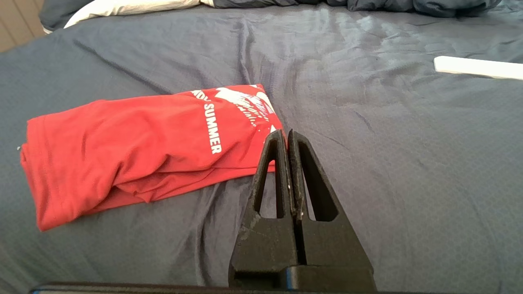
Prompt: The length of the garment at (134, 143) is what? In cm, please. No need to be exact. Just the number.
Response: 29

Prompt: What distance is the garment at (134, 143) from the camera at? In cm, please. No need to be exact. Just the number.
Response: 29

